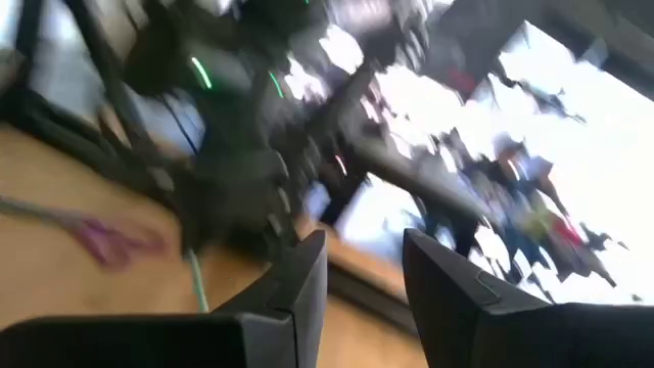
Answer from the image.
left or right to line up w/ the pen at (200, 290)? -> The side of the gripper that the pen at (200, 290) is on is the left.
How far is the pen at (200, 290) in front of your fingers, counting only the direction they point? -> Moving straight along its axis, the tool tip reaches the level of the pen at (200, 290) after 8.7 inches.
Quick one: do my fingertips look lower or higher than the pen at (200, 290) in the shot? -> The fingertips are higher in the shot.
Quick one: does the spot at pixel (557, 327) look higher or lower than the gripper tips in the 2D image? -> The spot at pixel (557, 327) is lower in the 2D image.
